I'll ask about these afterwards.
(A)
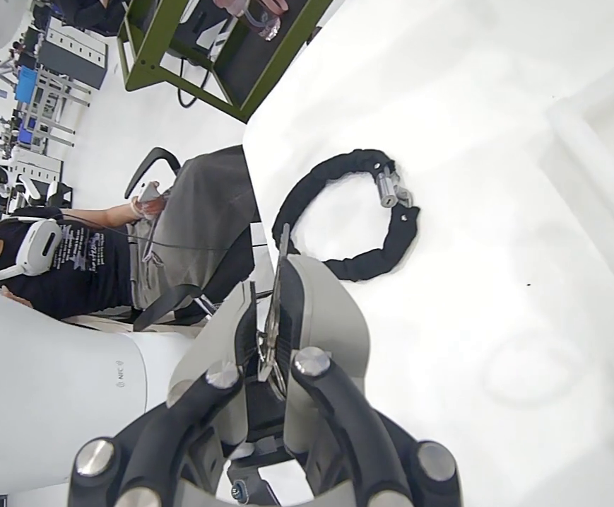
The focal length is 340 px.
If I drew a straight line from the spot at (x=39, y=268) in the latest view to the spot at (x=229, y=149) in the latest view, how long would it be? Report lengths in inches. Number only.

20.9

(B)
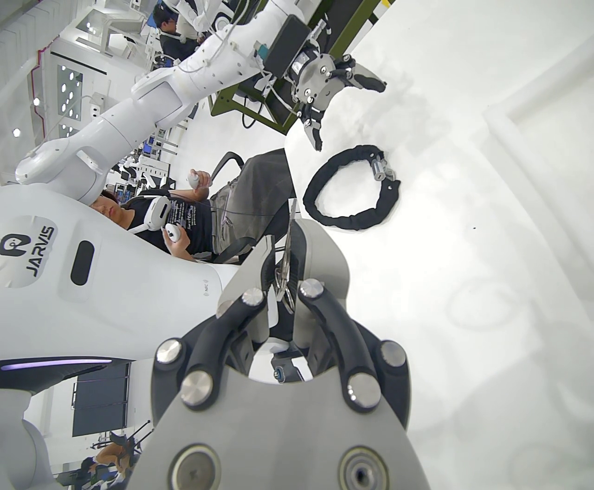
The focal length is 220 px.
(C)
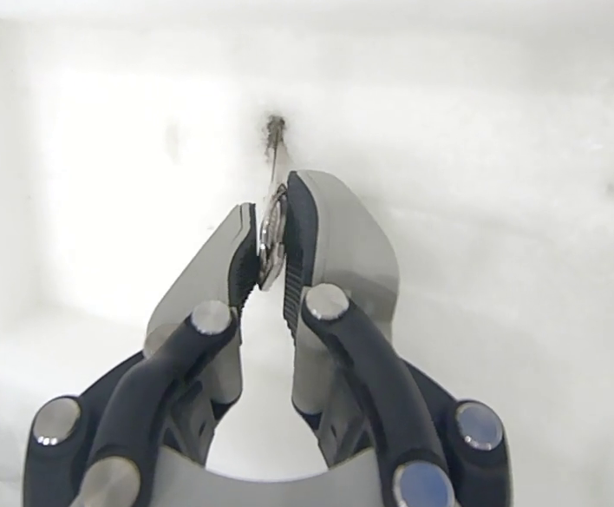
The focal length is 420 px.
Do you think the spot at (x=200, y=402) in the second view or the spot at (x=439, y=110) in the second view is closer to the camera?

spot at (x=200, y=402) in the second view

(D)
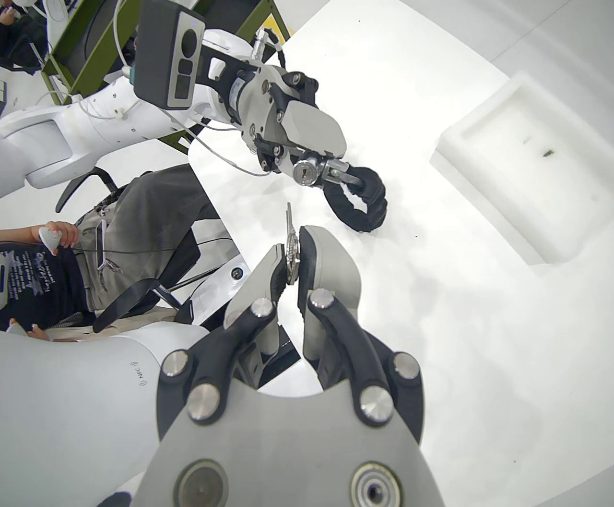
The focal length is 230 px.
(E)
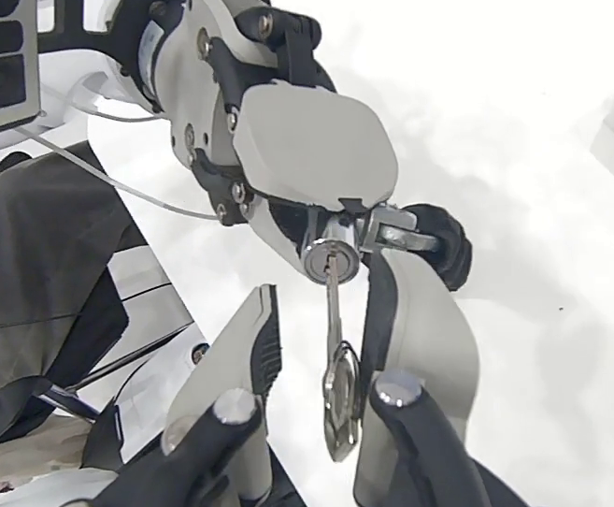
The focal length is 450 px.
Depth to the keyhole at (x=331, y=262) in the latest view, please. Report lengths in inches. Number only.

5.5

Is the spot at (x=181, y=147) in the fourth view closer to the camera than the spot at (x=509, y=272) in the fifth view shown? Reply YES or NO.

NO.

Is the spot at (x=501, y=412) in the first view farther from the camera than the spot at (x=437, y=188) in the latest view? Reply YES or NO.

NO.

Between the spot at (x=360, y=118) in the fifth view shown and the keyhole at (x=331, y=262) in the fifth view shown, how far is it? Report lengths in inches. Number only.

2.3

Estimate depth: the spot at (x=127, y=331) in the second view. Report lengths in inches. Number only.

12.8

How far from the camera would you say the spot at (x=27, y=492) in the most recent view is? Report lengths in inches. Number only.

17.1

